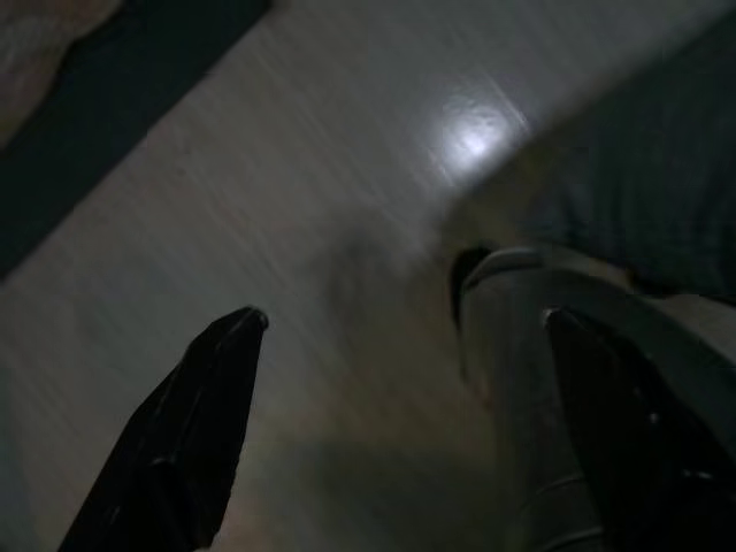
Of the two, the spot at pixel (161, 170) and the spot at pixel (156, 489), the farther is the spot at pixel (161, 170).
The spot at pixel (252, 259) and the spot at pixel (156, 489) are 23.1 inches apart.
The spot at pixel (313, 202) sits 23.7 inches from the camera.
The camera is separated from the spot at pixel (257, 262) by 25.1 inches.
